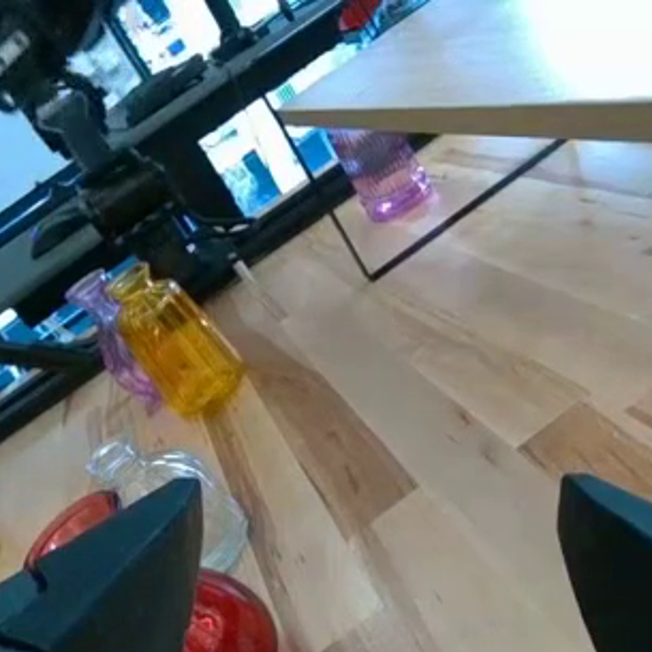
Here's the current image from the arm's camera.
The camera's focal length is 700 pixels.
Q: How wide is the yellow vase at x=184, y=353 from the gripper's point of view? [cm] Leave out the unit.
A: 5.9
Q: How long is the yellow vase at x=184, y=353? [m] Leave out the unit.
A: 0.118
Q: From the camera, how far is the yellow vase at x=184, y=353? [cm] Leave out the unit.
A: 50.5
